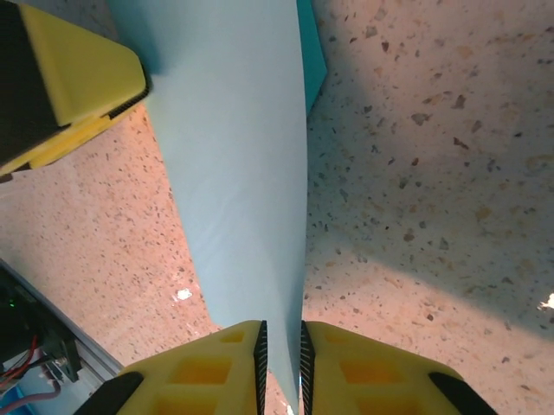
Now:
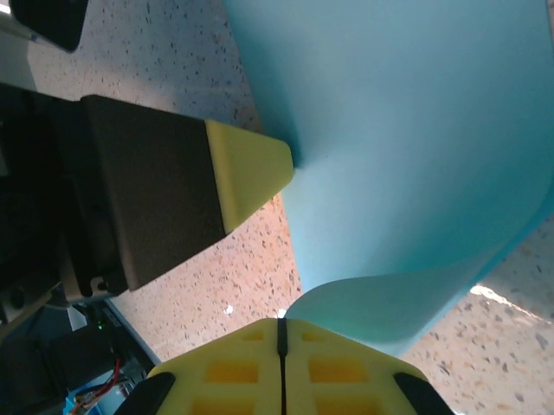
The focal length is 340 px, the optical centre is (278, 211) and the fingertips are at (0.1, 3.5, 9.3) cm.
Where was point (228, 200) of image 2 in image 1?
[57, 91]
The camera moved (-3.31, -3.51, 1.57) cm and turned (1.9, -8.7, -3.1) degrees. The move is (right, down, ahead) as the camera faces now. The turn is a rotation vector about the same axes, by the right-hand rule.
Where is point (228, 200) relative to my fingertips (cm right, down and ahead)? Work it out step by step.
Same point in image 1: (57, 91)
Lens distortion: small
With the camera's turn undone = (57, 91) rotated by (-1.9, 8.7, 3.1) degrees = (132, 103)
Disparity in y = 103 - 200 = -97 px
Pixels from centre = 103 - 211 = -108 px
Depth = (focal length × move down - pixels from centre × move ahead) / disparity = (340 × (-3.51) - (-108) × 1.57) / (-97) = (-1193.4 - (-169.56)) / (-97) = -1023.84 / (-97) = 10.6 cm
Right of the camera = (x - centre x) × depth / focal length = (228 - 278) × 10.6 / 340 = -1.6 cm
Down from the camera = (y - centre y) × depth / focal length = (200 - 211) × 10.6 / 340 = -0.3 cm
From the fingertips = (right, down, depth) - fingertips = (-1.6, -0.3, 10.6) - (0.1, 3.5, 9.3) = (-1.7, -3.8, 1.3) cm
Between the fingers? no
